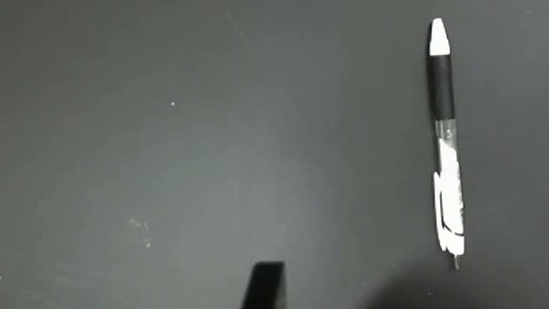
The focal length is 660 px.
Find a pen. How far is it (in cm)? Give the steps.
Pixel: (445, 179)
Edges: (437, 18), (451, 255)
Apparent span = sqrt((451 - 437)^2 + (255 - 18)^2) = 237 px
Actual span ≈ 13.3 cm
Distance = focal length * actual span / apparent span = 660 * 13.3 / 237 = 37.0 cm
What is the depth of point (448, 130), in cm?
36.9
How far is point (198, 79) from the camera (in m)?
0.370
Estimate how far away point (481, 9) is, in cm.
36.3
